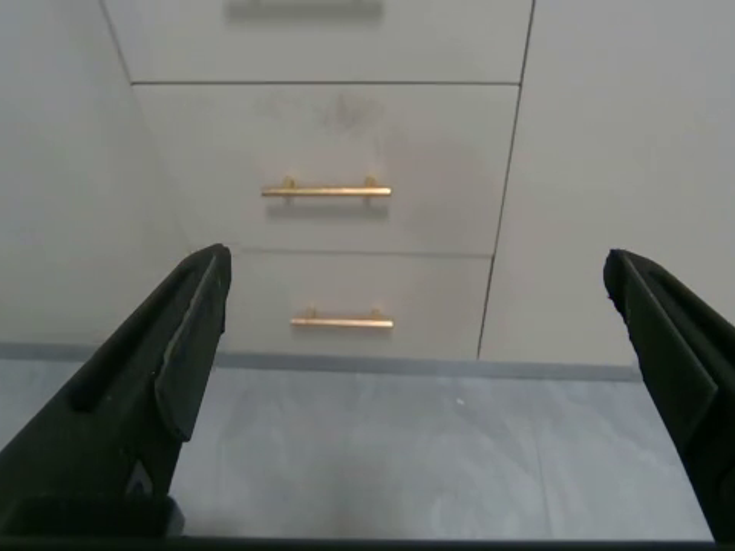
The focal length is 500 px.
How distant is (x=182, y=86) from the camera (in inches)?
21.70

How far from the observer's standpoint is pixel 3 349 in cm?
100.0

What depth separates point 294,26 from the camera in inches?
19.84

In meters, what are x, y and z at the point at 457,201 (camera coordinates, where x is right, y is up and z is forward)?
(0.112, 0.093, 0.627)

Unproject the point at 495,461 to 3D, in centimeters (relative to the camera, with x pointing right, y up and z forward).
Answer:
(20.2, -29.5, 78.7)

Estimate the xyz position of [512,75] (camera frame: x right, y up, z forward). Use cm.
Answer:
(15.3, 21.1, 52.2)

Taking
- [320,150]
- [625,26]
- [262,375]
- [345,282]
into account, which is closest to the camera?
[625,26]

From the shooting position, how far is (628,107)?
1.753ft

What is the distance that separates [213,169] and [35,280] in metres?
0.41

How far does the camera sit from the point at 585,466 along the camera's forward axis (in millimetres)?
770

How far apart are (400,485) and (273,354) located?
312 mm

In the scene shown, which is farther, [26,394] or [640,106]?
[26,394]

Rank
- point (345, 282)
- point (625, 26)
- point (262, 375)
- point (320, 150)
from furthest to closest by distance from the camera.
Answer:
1. point (262, 375)
2. point (345, 282)
3. point (320, 150)
4. point (625, 26)

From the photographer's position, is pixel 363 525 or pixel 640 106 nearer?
pixel 640 106

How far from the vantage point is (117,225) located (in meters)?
0.70

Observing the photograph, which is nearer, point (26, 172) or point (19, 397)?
point (26, 172)

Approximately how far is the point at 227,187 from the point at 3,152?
27.5cm

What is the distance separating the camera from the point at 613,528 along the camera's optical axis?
2.326 ft

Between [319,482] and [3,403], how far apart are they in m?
0.61

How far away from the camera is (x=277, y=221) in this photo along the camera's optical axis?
0.68m

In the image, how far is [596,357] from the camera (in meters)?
0.82

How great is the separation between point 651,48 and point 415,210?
1.006 ft

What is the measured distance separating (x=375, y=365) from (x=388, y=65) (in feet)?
1.76
